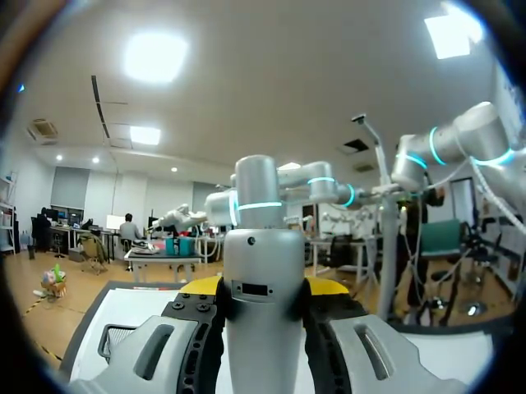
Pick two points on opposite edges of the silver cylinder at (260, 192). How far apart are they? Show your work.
Physical span ≈ 9.1 cm
Edge pixels: (237, 195), (278, 190)
Span in the image = √((278 − 237)² + (195 − 190)²) = 41 px
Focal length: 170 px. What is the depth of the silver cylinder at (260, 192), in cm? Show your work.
Distance = focal length × physical span / span in the image = 170 × 9.1 / 41 = 37.7 cm
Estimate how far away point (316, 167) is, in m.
0.742
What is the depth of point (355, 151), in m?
3.285
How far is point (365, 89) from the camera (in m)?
1.564
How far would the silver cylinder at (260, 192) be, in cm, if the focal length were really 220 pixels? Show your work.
Distance = focal length × physical span / span in the image = 220 × 9.1 / 41 = 48.8 cm
